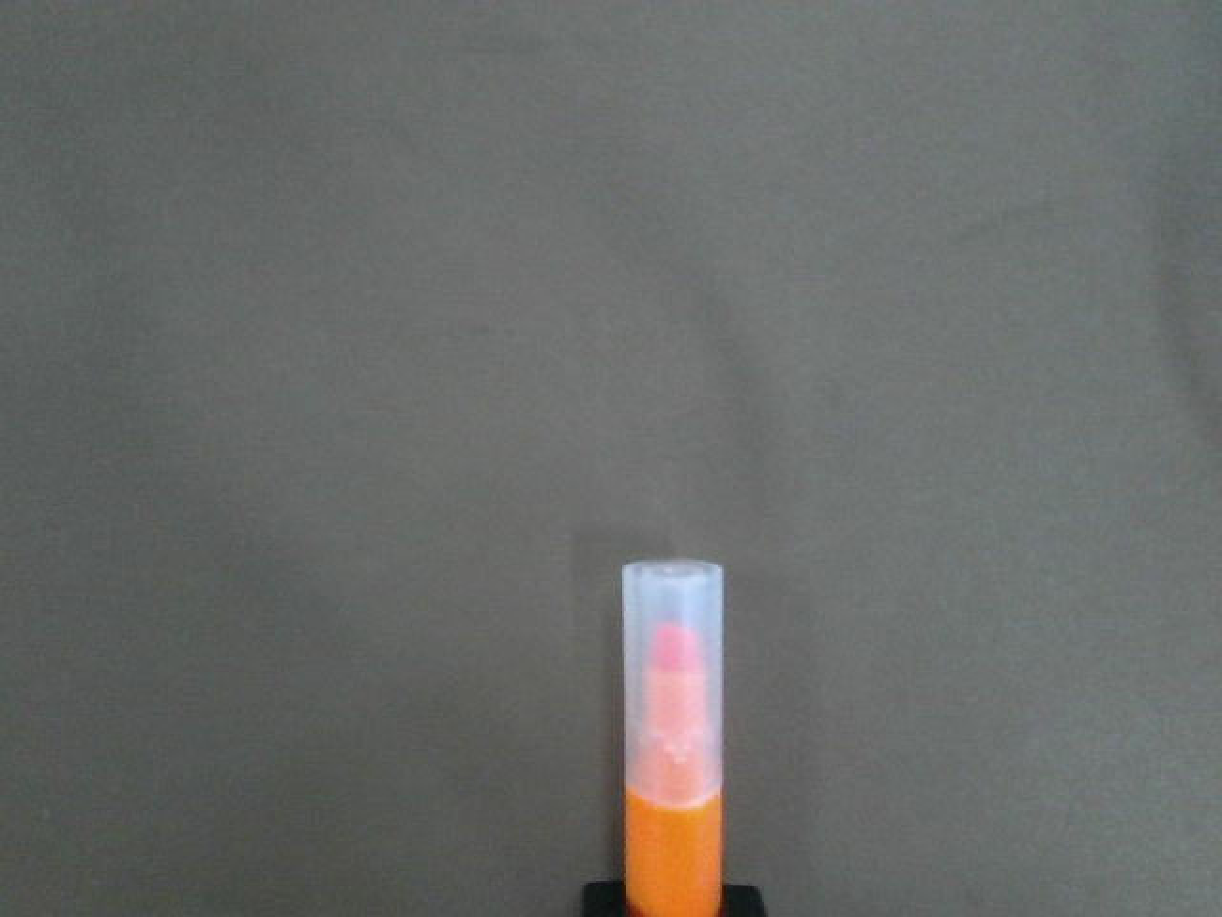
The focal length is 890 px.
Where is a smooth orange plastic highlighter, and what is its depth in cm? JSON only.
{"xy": [673, 597], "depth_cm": 13.3}
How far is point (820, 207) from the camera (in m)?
0.145
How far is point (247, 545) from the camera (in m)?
0.148
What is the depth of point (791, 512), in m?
0.149
